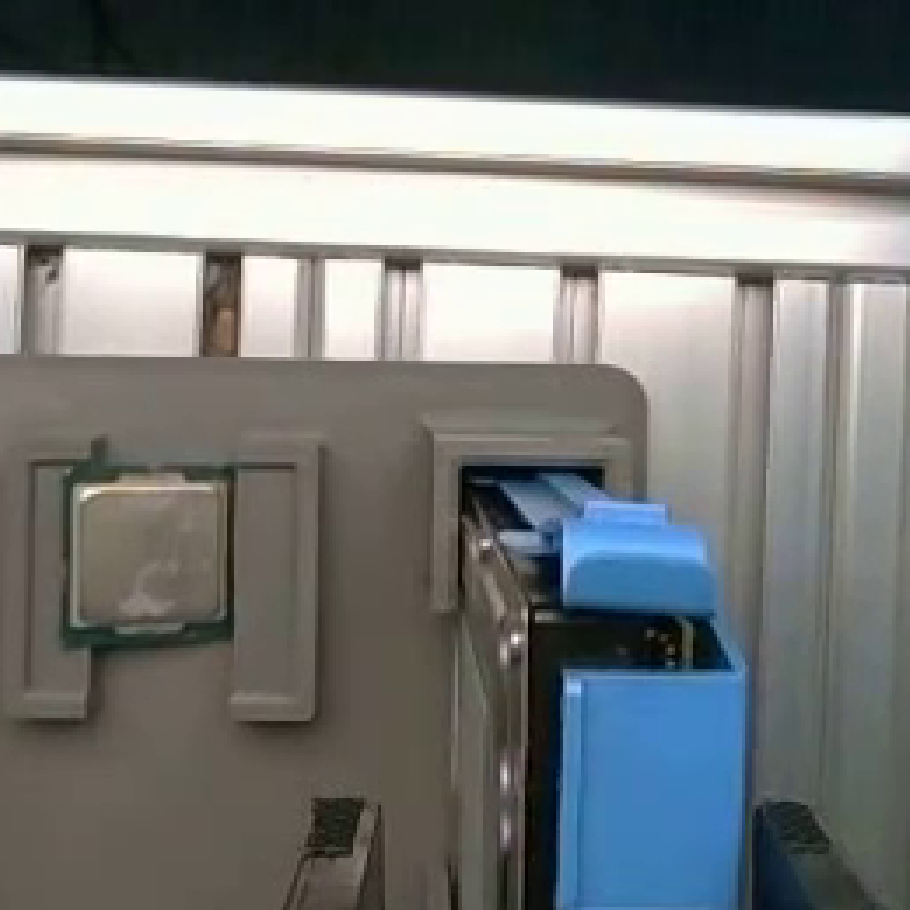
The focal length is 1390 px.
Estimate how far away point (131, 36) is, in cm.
114.0
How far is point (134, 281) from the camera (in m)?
0.309
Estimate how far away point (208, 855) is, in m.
0.296
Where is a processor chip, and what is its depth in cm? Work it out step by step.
Pixel: (148, 530)
Endpoints: (148, 470), (148, 635)
Size in pixels = 635 - 470 = 165 px
Physical size ≈ 3.5 cm
Distance = focal length · physical size / size in pixels = 1390 · 3.5 / 165 = 29.5 cm
